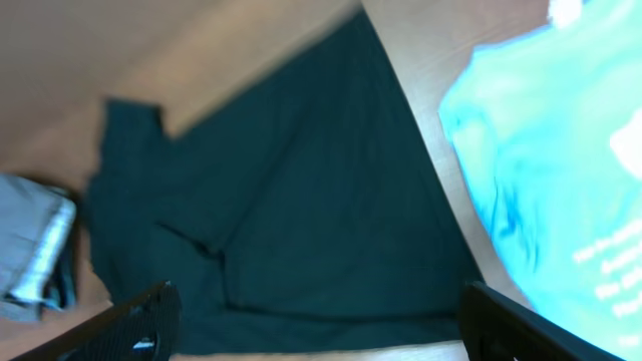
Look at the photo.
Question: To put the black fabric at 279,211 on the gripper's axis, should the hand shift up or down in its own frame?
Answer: The gripper should go down.

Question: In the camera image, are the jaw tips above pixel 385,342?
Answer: Yes.

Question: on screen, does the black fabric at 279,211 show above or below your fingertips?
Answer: The black fabric at 279,211 appears above the fingertips in the picture.

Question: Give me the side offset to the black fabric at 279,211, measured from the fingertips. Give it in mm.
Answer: My estimate is 60 millimeters to the left.

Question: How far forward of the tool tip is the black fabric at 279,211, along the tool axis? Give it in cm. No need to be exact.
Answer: 35 centimeters along the approach axis.

